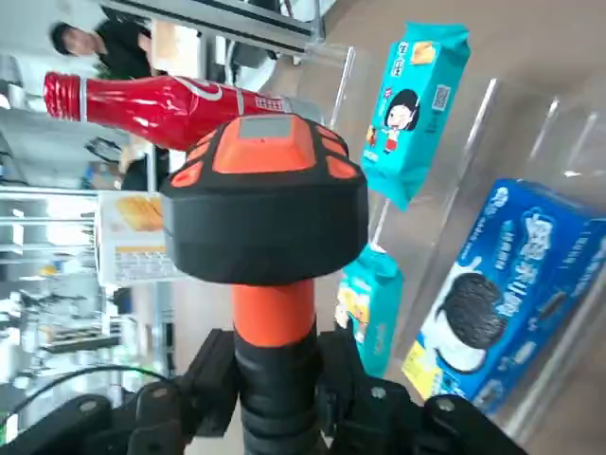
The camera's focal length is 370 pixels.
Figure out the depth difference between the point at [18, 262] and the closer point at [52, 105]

434.4cm

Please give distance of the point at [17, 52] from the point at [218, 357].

613.6cm

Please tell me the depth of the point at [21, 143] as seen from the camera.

499.5cm

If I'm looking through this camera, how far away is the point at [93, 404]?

9.7cm

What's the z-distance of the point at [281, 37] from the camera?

56.3cm

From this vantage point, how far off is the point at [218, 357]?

12.1cm

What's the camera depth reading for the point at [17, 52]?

455.5cm

